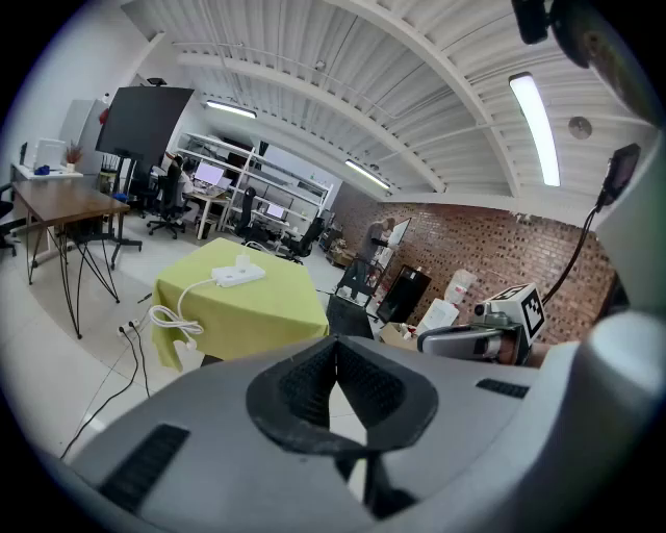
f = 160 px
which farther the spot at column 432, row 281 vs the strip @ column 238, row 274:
spot at column 432, row 281
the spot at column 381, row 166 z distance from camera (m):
3.3
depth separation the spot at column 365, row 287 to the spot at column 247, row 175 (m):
1.1
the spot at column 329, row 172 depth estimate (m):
4.0
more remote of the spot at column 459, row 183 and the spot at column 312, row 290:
spot at column 459, row 183
